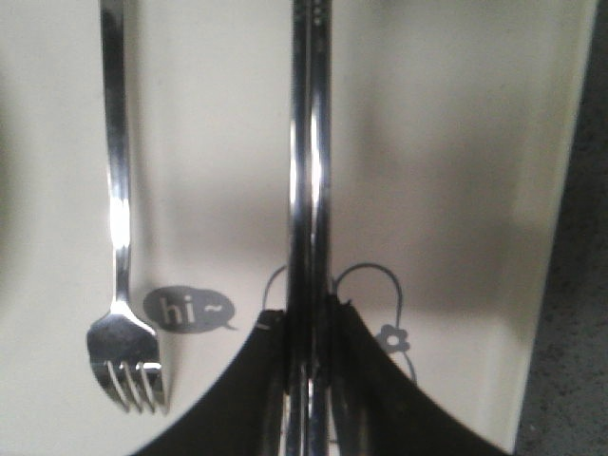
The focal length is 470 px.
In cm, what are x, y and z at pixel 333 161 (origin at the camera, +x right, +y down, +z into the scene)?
(1.1, -1.8, 15.0)

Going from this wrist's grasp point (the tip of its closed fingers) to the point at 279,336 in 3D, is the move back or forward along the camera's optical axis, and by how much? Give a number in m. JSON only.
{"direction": "back", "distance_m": 0.019}

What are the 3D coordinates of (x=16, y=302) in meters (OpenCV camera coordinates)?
(-0.102, 0.031, 0.169)

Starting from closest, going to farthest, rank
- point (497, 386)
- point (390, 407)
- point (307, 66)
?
point (390, 407), point (307, 66), point (497, 386)

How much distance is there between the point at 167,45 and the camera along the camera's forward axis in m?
0.144

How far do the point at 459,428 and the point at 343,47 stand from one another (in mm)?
111

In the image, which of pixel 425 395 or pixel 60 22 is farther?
pixel 60 22

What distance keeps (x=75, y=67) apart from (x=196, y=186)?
5.1 cm

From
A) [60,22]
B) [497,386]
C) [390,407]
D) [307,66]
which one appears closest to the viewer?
[390,407]

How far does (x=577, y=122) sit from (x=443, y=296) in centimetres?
6.8

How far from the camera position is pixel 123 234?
15.9 cm

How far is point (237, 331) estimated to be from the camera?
0.548 feet

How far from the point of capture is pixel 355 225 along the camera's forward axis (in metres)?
0.155

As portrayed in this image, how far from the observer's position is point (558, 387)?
16.6 centimetres

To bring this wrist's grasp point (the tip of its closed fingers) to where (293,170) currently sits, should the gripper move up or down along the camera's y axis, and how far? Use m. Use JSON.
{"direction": "up", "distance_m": 0.043}

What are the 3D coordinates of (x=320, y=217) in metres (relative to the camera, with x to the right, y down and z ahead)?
(0.005, 0.000, 0.108)

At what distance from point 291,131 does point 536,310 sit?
0.102 metres

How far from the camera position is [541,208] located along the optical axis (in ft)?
0.493

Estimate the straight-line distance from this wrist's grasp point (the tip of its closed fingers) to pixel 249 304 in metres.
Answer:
0.052

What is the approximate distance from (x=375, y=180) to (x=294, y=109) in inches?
2.13

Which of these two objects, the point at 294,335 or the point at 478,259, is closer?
the point at 294,335

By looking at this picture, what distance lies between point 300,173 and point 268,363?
0.140 feet

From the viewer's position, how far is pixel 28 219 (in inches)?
6.32

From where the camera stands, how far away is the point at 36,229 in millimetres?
161

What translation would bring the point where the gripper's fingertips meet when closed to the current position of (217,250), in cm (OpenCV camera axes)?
(-3.2, -2.1, 4.3)

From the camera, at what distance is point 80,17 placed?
143 millimetres

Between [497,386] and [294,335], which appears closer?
[294,335]
